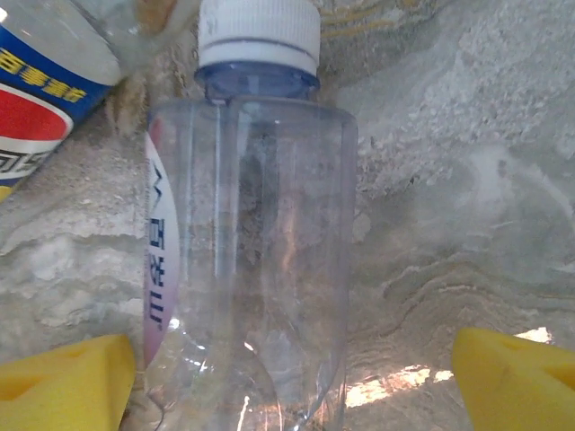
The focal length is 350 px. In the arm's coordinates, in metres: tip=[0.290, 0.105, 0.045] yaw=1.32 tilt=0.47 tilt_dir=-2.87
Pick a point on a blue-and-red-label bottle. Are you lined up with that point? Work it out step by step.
Blue-and-red-label bottle: at (45, 81)
Spot straight below the gripper: (314, 312)
Offset right in the picture ≈ -0.064 m
Offset up in the picture ≈ 0.073 m
Picture right, in the arm's axes = (cos(yaw), sin(yaw)) = (cos(1.32), sin(1.32)) = (0.248, 0.969)
Picture up, in the arm's axes = (-sin(yaw), cos(yaw)) = (-0.969, 0.248)
Move = offset right · picture right + offset up · picture up = -0.064 · (0.248, 0.969) + 0.073 · (-0.969, 0.248) = (-0.087, -0.044) m
Target = tip + move = (0.290, 0.105) + (-0.087, -0.044) = (0.203, 0.061) m
Length of the move = √((-0.087)² + (-0.044)²) = 0.097 m
Lined up (within 0.02 m)? 0.097 ≥ 0.02, so no
